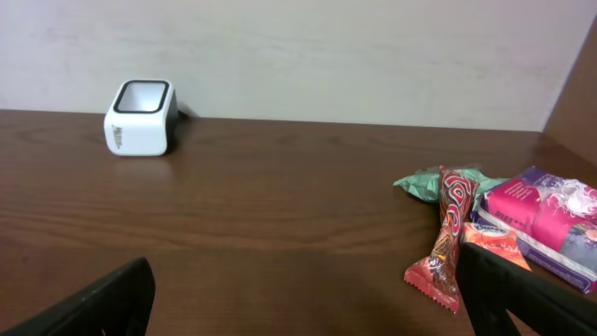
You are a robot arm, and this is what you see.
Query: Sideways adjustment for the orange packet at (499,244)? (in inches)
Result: 8.1 in right
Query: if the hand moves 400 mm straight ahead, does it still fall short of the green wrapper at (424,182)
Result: no
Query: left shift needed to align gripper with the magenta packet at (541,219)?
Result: no
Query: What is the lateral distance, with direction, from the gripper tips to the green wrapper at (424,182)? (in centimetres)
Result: 16.5 cm right
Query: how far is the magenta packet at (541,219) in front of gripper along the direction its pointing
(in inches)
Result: 7.6 in
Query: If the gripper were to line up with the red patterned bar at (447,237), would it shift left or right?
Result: right
